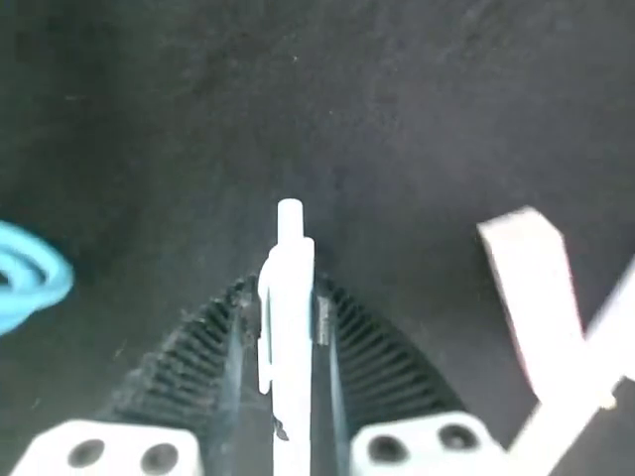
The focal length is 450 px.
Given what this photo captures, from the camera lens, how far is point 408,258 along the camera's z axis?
0.14 meters

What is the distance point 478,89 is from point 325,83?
0.128ft

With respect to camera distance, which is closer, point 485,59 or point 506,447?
point 485,59

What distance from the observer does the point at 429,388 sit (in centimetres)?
9.0

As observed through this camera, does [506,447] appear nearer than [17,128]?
No

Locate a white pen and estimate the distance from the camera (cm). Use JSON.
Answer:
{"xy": [287, 316], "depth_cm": 12.5}

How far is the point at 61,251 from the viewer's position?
5.41 inches

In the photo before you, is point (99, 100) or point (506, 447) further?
point (506, 447)

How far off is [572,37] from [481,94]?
0.080ft

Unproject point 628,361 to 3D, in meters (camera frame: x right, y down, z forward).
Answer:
(0.102, 0.041, 0.144)

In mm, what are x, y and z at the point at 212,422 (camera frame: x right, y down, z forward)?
(-18, 35, 83)

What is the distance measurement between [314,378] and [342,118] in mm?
86

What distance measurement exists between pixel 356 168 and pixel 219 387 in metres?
0.07

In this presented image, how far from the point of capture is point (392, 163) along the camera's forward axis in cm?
12.4

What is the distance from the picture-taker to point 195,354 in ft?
0.32

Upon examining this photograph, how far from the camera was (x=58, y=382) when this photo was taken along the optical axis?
158 millimetres

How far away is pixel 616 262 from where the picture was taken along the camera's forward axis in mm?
134

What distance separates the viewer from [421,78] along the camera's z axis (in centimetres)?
11.5
